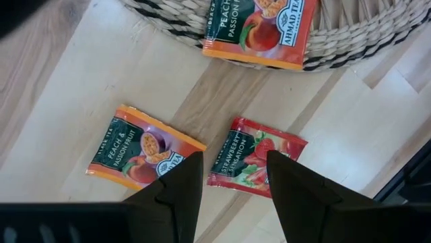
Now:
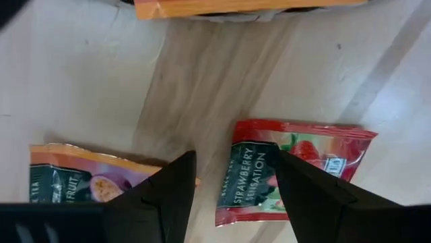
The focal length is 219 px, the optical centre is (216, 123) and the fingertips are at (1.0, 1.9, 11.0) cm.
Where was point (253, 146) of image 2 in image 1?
[240, 134]
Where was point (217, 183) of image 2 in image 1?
[215, 154]
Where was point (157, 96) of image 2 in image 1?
[195, 94]
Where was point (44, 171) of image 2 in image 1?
[118, 122]
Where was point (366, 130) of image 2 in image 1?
[302, 139]
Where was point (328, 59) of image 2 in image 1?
[285, 94]
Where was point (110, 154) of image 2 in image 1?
[159, 120]
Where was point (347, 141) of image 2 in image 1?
[291, 143]
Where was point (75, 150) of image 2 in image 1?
[140, 113]
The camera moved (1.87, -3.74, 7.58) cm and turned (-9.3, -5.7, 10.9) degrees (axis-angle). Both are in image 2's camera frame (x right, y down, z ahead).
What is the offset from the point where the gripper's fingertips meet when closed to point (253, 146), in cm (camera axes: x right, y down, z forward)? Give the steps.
Same point in image 1: (240, 134)
Lens distortion: small
Without the rotation = (240, 134) rotated by (9.3, 5.7, -10.9) degrees = (261, 91)
Shift in y = 91 - 146 = -55 px
Pixels from centre = 91 - 123 = -32 px
Depth = (focal length * move down - pixels from centre * move ahead) / shift = (219 * (-3.74) - (-32) * 7.58) / (-55) = (-819.06 - (-242.56)) / (-55) = -576.5 / (-55) = 10.5 cm
Right of the camera = (x - centre x) * depth / focal length = (253 - 216) * 10.5 / 219 = 1.8 cm
Down from the camera = (y - centre y) * depth / focal length = (146 - 123) * 10.5 / 219 = 1.1 cm
From the fingertips = (right, down, depth) - fingertips = (1.8, 1.1, 10.5) - (1.0, 1.9, 11.0) = (0.8, -0.8, -0.5) cm
Between the fingers? yes
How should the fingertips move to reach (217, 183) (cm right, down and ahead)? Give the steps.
Same point in image 1: (215, 154)
Lens distortion: small
Without the rotation = (215, 154) rotated by (9.3, 5.7, -10.9) degrees = (239, 116)
Shift in y = 116 - 183 = -67 px
Pixels from centre = 116 - 123 = -7 px
Depth = (focal length * move down - pixels from centre * move ahead) / shift = (219 * (-3.74) - (-7) * 7.58) / (-67) = (-819.06 - (-53.06)) / (-67) = -766 / (-67) = 11.4 cm
Right of the camera = (x - centre x) * depth / focal length = (217 - 216) * 11.4 / 219 = 0.1 cm
Down from the camera = (y - centre y) * depth / focal length = (183 - 123) * 11.4 / 219 = 3.1 cm
From the fingertips = (right, down, depth) - fingertips = (0.1, 3.1, 11.4) - (1.0, 1.9, 11.0) = (-0.9, 1.2, 0.4) cm
Between the fingers? maybe
